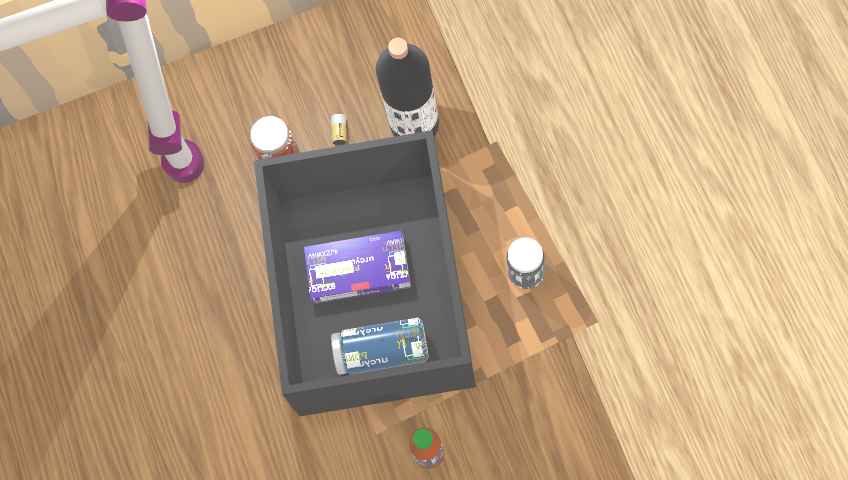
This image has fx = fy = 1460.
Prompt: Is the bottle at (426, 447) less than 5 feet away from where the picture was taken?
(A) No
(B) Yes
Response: (A)

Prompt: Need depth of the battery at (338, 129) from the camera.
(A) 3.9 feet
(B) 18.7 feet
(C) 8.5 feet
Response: (C)

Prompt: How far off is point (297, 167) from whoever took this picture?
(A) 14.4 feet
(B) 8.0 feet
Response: (B)

